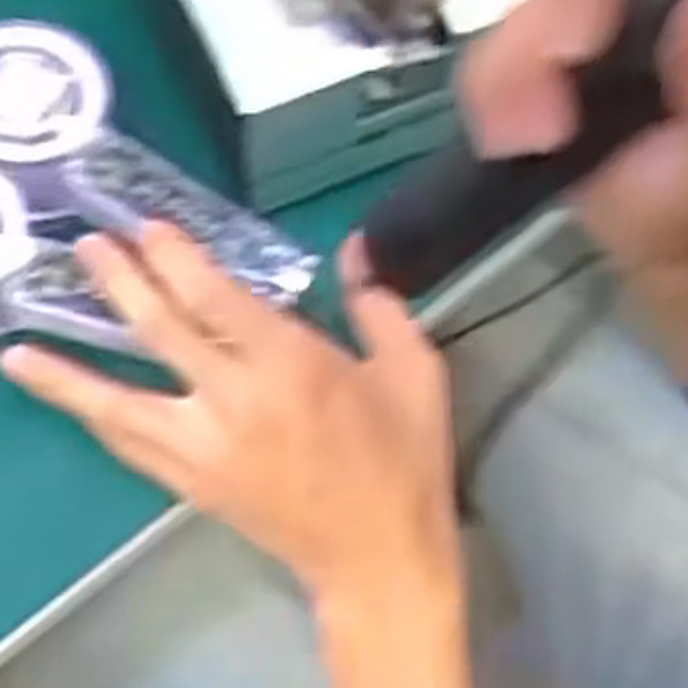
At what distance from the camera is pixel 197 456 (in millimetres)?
460

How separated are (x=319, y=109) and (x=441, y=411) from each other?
0.118 metres

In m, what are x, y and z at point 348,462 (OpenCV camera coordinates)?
(0.001, 0.042, 0.454)

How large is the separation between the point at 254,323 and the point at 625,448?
1.031 ft

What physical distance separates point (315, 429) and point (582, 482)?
286mm

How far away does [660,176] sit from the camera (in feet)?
1.085

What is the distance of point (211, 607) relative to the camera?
0.600 metres

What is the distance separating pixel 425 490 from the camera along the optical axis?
0.459 meters

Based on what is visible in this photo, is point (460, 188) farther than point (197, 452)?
No

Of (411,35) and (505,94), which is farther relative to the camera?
(411,35)

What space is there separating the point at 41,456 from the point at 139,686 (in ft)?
0.494

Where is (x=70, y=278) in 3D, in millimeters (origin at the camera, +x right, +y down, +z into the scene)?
(-100, -23, 479)

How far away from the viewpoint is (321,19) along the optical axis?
478 millimetres

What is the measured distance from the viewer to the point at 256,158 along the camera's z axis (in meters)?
0.493

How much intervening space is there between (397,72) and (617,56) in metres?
0.173

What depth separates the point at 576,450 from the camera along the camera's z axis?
69.3 cm

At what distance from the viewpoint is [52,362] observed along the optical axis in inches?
18.62

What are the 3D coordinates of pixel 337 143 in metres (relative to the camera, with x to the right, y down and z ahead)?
(-0.002, -0.076, 0.509)

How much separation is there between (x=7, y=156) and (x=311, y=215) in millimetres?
124

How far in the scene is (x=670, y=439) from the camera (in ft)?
2.263
